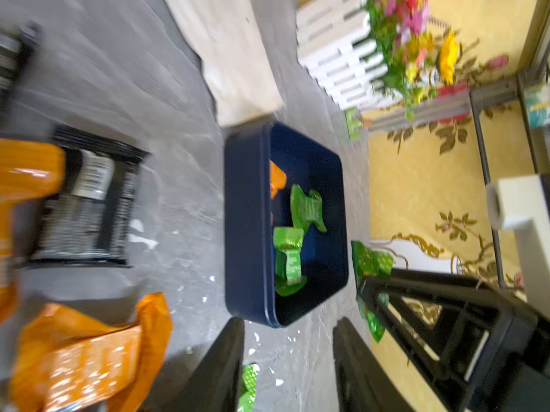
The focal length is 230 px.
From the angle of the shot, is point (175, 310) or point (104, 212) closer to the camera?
point (104, 212)

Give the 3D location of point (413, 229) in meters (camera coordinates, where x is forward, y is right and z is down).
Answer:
(0.642, 0.395, 0.062)

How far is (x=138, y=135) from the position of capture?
17.9 cm

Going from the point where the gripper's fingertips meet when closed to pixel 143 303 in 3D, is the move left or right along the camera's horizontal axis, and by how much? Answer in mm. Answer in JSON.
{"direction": "left", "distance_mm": 94}

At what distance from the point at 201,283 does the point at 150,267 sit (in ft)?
0.158

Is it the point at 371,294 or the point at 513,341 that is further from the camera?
the point at 371,294

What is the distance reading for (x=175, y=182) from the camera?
0.200 meters

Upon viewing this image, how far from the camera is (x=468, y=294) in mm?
133

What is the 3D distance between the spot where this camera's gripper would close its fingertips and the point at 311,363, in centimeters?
30.9

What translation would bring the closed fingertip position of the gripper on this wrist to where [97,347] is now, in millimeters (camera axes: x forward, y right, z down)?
(42, -106, 28)

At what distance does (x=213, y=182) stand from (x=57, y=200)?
116 millimetres

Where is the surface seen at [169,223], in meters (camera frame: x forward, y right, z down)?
(0.193, -0.086, 0.013)

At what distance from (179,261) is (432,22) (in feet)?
2.051

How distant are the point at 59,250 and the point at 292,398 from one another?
31.0 cm

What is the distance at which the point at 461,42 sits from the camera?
0.486m

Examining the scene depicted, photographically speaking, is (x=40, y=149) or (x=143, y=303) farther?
(x=143, y=303)

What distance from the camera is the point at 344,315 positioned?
457mm

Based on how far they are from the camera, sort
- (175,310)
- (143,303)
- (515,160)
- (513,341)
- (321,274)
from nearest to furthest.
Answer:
(513,341)
(143,303)
(175,310)
(321,274)
(515,160)

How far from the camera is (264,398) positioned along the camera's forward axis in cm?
26.7

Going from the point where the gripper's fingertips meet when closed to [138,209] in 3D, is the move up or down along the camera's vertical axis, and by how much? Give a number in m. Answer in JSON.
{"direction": "up", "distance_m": 0.046}

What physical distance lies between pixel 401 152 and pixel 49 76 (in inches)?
30.88

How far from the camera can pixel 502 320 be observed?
0.118 m

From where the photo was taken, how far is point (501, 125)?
0.567 meters

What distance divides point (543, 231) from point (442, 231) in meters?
0.555

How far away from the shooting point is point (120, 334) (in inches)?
5.79

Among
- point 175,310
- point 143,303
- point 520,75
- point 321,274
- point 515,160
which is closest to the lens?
point 143,303

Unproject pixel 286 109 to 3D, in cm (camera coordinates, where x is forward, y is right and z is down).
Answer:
(34.7, 1.8, -13.8)
